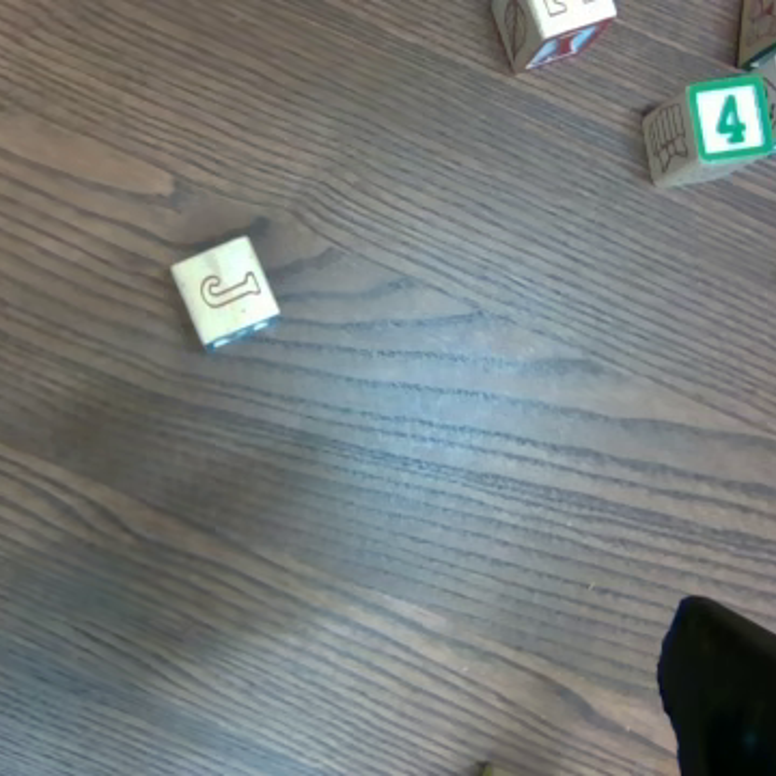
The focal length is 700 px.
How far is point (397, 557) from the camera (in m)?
0.277
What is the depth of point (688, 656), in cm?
8.8
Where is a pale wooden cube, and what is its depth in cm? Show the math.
Pixel: (220, 279)
Endpoints: (209, 252), (244, 335)
Size in pixels = √((244 - 209)² + (335 - 252)²) = 90 px
Actual size ≈ 3.2 cm
Distance from the camera = focal length · actual size / size in pixels = 700 · 3.2 / 90 = 24.9 cm
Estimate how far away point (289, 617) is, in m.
0.275
